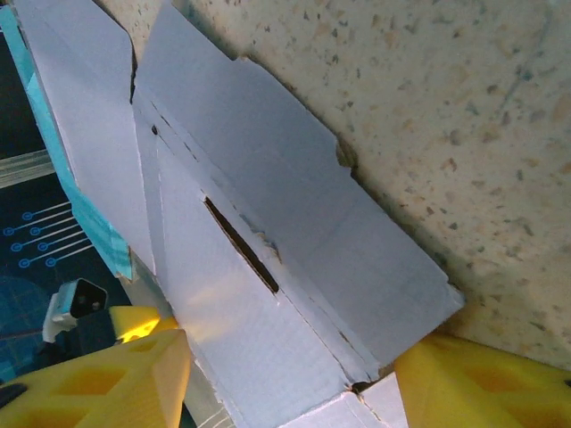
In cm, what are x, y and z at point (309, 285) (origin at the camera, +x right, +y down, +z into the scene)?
(0.6, 2.0, 10.1)

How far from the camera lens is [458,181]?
67mm

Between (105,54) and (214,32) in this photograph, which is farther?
(105,54)

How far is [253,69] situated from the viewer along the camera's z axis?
98 mm

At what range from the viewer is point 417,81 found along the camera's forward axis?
2.57 inches

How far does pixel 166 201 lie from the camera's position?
0.194m

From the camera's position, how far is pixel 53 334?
32.2cm

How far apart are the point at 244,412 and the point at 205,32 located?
252 mm

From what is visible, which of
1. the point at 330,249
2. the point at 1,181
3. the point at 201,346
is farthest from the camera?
the point at 1,181

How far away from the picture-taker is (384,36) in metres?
0.067

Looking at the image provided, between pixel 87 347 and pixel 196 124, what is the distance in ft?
0.817

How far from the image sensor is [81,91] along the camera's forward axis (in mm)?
237

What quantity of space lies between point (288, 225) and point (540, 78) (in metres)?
0.066

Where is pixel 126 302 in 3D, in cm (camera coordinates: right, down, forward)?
(-33.0, 17.5, 71.3)

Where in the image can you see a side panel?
(268, 267)

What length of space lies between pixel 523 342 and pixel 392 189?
0.133 ft

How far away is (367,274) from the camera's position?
8.6 cm
